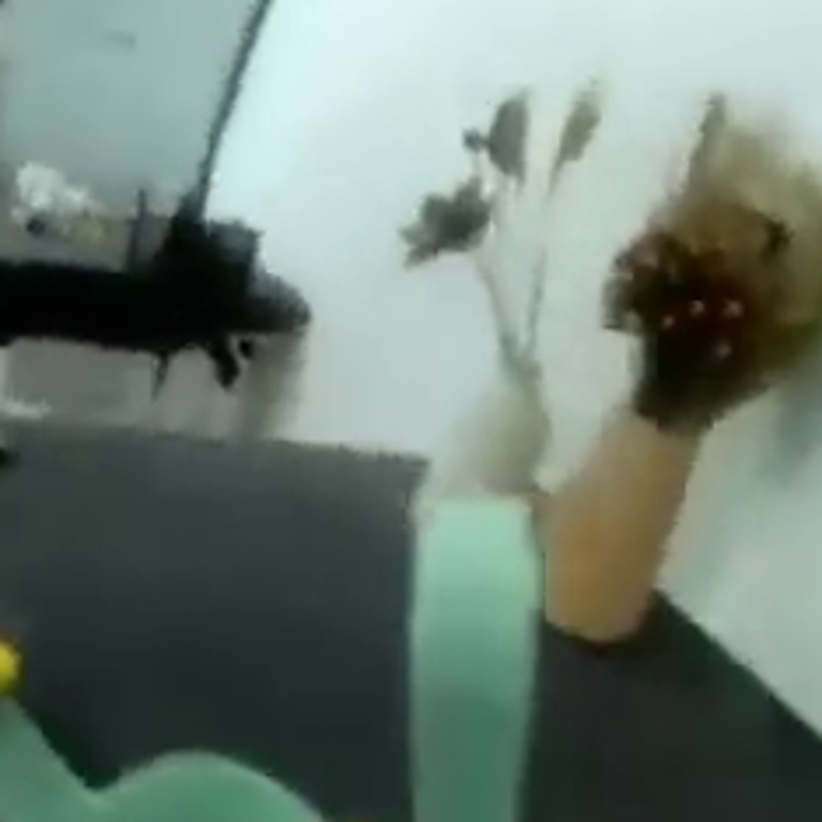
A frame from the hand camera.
**Question:** Is the strip of image to the left of the tan vase seen at column 599, row 533 narrower than the strip to its right?
Options: yes | no
**Answer:** no

**Question:** Which side of centre would the tan vase seen at column 599, row 533 appear on in a copy of this photo wrongly mirrored left-to-right once, left or right?
Options: right | left
**Answer:** left

